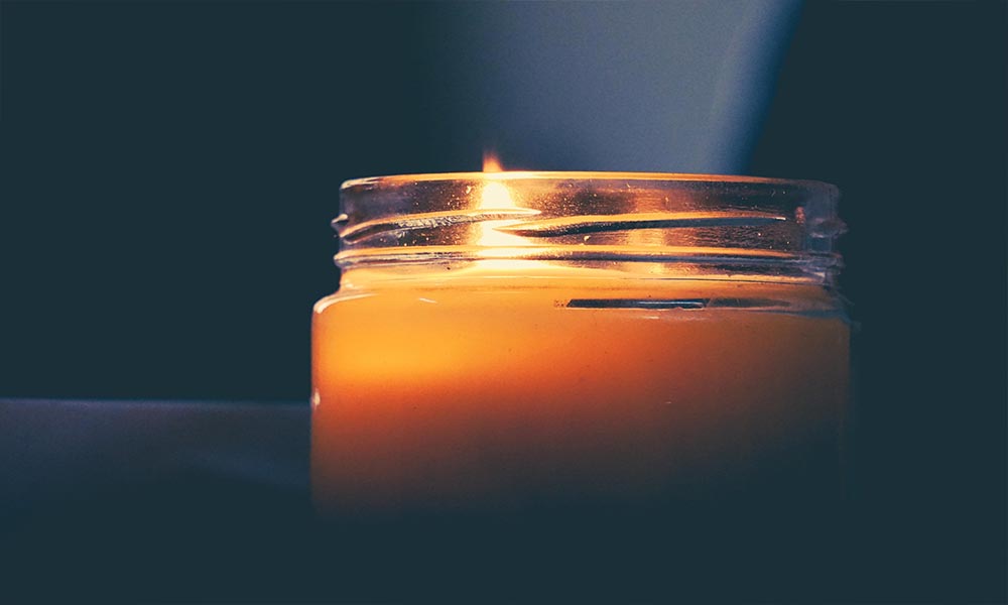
The distance between the camera and the glass jar comes out to 0.252 m.
The distance from the camera to the surface at 867,96 exceeds that to the jar neck at 591,225 by 0.080 m.
The camera is separated from the surface at 844,31 by 0.345 m.
The distance between the lens and the surface at 933,146 is 0.335 m.
The distance of the glass jar at 582,354 from the jar neck at 591,225 is about 0.021 m.
Looking through the camera, the surface at 807,402 is about 0.262 m away.
The real-world distance between the surface at 844,31 and the surface at 867,96 is approximately 0.013 m.
